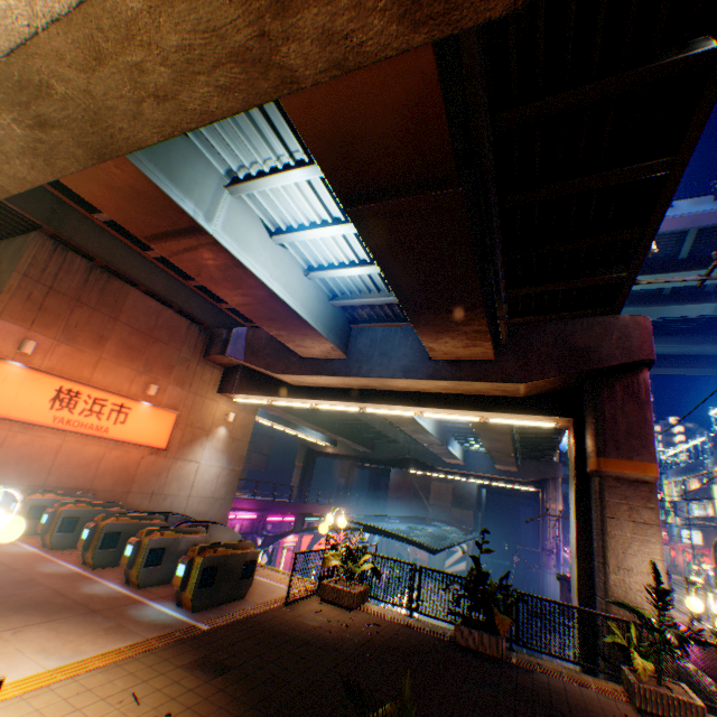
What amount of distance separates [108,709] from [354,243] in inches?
385

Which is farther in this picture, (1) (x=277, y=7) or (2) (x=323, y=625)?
(2) (x=323, y=625)

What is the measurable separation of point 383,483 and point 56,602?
71389mm

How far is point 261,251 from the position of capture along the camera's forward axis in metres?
9.49

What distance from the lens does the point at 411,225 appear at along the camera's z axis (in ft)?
21.9

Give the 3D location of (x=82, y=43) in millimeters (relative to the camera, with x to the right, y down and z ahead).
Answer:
(-2908, -3321, 3775)

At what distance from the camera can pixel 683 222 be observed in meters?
26.1

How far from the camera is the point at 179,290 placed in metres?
16.1

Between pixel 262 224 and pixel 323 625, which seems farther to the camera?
pixel 262 224

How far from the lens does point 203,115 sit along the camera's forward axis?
14.2 feet

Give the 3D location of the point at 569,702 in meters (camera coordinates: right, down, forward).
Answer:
(3.84, 6.26, 6.52)

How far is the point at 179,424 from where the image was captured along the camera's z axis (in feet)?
52.7

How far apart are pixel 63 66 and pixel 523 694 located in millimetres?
11628

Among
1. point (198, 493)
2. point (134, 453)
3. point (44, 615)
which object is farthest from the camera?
point (198, 493)

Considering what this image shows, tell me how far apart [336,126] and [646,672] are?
1099 cm

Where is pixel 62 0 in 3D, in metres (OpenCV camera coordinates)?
(-2.38, -2.88, 2.88)

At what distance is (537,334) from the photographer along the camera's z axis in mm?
11422

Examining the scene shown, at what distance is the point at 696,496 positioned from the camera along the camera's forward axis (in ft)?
134

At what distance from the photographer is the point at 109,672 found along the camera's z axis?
16.4 ft

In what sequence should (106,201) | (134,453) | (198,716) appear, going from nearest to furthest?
(198,716), (106,201), (134,453)

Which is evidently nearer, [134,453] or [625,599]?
[625,599]

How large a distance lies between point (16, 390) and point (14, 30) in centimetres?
1118

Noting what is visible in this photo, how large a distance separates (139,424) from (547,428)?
25.2 meters
